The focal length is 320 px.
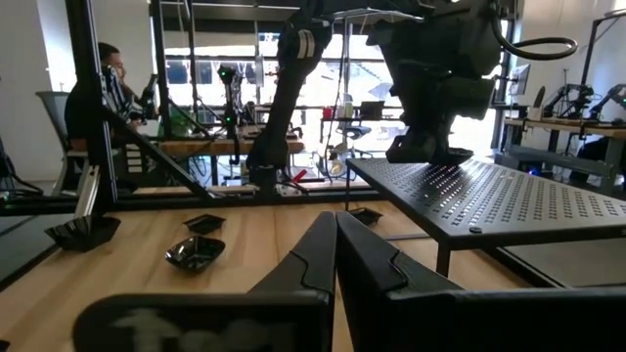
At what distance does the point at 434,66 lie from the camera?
35.4 centimetres

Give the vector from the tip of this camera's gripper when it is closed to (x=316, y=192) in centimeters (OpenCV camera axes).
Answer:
(0.3, 2.7, 71.6)

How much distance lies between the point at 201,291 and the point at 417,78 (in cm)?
39.6

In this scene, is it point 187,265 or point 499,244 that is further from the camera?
point 187,265

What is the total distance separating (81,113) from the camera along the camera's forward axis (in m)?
0.658

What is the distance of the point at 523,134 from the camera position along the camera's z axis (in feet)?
12.442

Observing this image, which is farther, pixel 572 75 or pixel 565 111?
pixel 572 75

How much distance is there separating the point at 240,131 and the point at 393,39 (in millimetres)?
1629

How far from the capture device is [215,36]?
3951 millimetres

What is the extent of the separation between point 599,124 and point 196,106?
12.219ft

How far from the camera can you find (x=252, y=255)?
1.717ft

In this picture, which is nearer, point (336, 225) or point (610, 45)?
point (336, 225)

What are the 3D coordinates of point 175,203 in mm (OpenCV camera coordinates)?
(-317, 69, 743)

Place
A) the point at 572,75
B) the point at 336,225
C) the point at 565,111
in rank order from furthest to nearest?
the point at 572,75 > the point at 565,111 > the point at 336,225

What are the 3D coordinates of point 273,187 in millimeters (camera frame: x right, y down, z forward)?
(-92, 31, 780)

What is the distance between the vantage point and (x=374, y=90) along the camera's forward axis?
4.321 metres

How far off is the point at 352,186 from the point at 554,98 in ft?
13.110

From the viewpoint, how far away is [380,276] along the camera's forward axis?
0.064m

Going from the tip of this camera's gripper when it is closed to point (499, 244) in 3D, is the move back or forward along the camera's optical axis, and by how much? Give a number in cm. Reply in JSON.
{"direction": "forward", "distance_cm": 14.2}

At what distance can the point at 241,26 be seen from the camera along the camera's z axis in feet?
13.071

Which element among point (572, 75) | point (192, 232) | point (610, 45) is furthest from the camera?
point (572, 75)

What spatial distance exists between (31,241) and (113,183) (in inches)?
7.36

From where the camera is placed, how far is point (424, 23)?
34.5cm

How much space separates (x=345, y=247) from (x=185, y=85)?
375.7 cm

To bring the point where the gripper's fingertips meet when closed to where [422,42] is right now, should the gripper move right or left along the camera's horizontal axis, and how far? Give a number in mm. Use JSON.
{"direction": "right", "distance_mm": 111}

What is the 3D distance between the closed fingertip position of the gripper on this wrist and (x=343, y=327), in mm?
296

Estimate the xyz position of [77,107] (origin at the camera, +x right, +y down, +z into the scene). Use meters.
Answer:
(-0.484, -0.139, 0.653)
